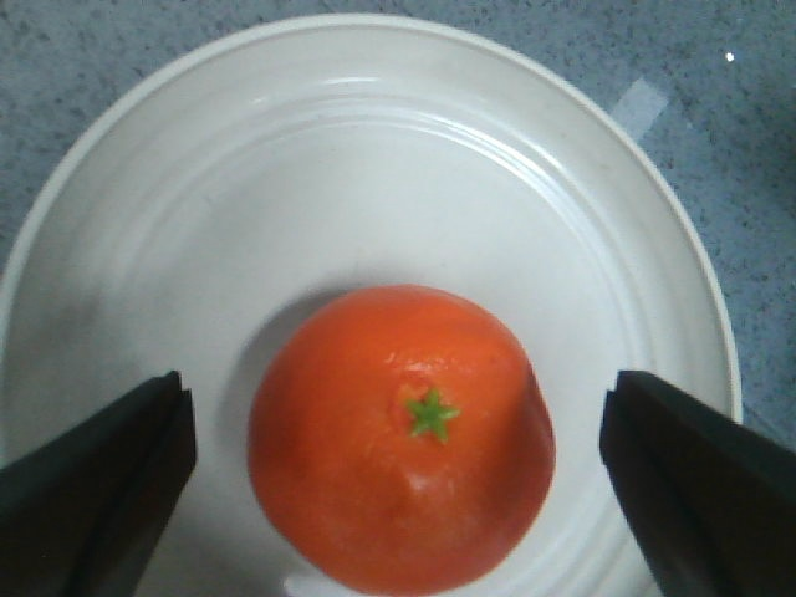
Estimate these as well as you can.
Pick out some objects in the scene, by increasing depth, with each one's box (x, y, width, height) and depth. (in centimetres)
1. red tomato: [249, 286, 304, 310]; 11.8 cm
2. white plate: [1, 16, 739, 581]; 18.1 cm

